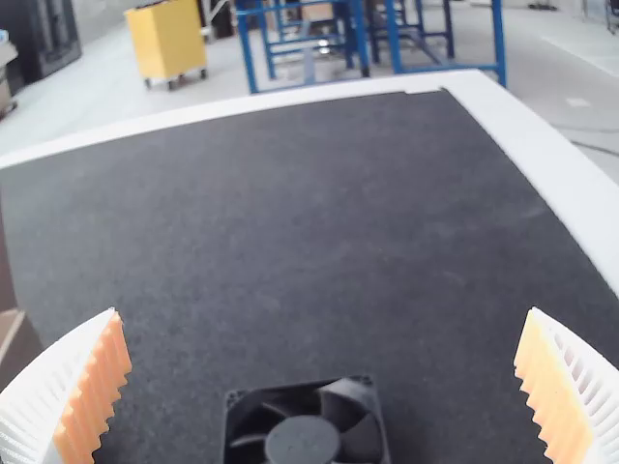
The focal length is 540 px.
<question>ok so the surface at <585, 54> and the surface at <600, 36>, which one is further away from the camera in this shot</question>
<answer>the surface at <600, 36></answer>
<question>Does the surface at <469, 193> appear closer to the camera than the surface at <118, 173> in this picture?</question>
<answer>yes</answer>
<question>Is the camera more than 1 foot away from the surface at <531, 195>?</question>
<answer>yes</answer>
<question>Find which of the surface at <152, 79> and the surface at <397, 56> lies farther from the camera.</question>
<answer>the surface at <152, 79></answer>
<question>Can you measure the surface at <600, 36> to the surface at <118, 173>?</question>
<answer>~18.9 feet</answer>
